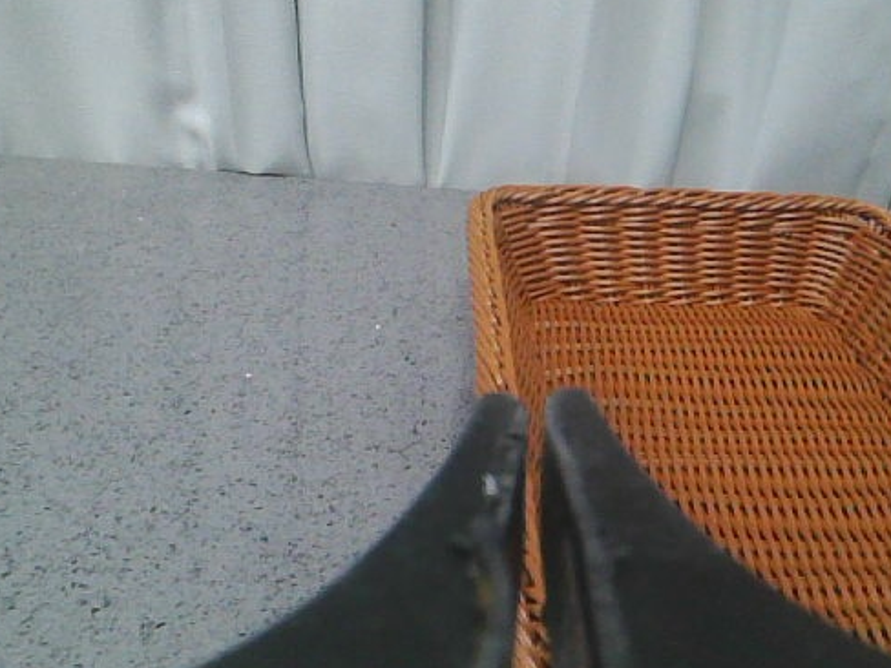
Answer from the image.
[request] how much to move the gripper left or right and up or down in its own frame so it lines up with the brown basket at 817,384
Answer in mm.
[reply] 143 mm right, then 147 mm down
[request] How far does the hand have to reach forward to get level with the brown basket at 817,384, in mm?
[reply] About 289 mm
